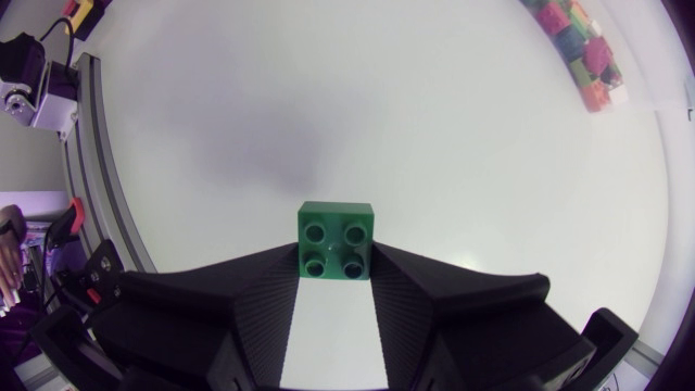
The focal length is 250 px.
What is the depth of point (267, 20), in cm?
18.3
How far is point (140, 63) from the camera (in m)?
0.191
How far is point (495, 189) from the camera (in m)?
0.172
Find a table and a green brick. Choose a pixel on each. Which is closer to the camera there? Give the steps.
Table: pixel (325, 98), depth ≈ 17.9 cm
Green brick: pixel (336, 239), depth ≈ 9.6 cm
Depths: 9.6 < 17.9
Answer: green brick
